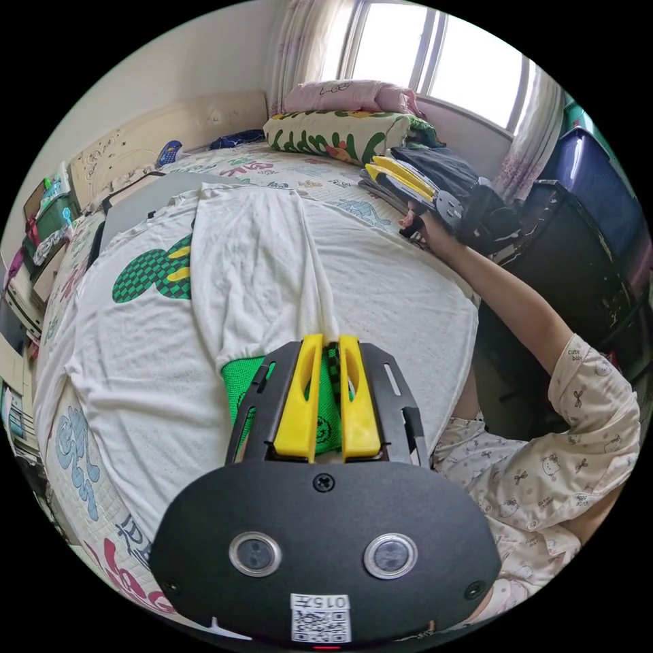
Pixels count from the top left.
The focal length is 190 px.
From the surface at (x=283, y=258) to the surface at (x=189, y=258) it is 8 inches.
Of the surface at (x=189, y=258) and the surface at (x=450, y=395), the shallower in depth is the surface at (x=450, y=395).
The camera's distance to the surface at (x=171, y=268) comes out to 11 inches.
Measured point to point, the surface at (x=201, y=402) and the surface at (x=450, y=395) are 13 inches apart.
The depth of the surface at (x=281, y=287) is 11 inches.
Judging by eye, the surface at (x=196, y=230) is 13 inches from the camera.
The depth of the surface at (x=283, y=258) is 12 inches.
